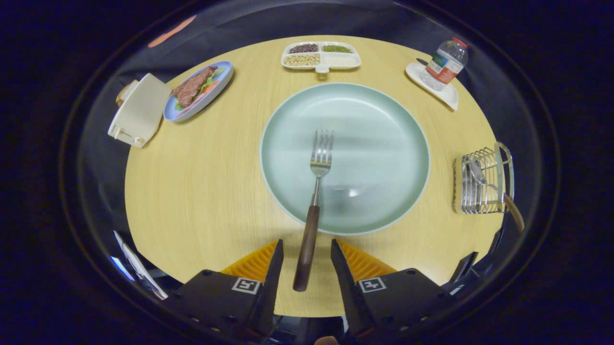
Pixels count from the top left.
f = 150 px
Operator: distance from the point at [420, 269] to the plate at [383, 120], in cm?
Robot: 25.2 cm
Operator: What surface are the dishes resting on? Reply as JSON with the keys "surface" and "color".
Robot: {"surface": "table", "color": "light wood"}
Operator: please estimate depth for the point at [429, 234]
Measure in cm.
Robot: 14.6 cm
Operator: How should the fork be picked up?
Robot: Grip it by the dark handle.
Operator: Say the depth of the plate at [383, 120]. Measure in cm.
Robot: 18.2 cm
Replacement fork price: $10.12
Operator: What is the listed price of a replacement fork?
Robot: $10.12
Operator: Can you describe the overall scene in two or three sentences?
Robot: A light wooden table is set with a large pale green plate, and a fork with a dark handle rests across it. Around it are a smaller dish of food that looks like meat, a white divided tray with small grains or beans, a bottle with a red cap, and a metal wire basket. Two gripper fingers with orange parts reach in from the bottom.
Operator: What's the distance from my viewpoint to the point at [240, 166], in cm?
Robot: 18.2 cm
